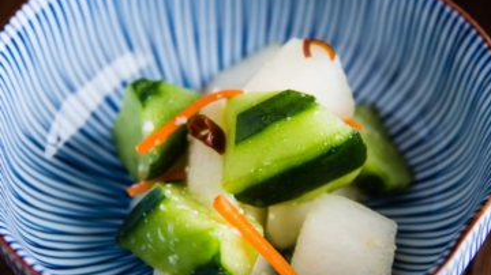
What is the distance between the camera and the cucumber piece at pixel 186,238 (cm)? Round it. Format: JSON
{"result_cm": 28}
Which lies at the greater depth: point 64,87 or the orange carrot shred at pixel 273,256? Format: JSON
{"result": "point 64,87"}
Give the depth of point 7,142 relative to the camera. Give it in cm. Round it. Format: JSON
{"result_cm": 30}
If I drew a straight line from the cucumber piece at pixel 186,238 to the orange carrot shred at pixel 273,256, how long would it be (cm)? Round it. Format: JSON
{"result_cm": 2}
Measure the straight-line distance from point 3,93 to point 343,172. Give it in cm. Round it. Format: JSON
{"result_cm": 8}
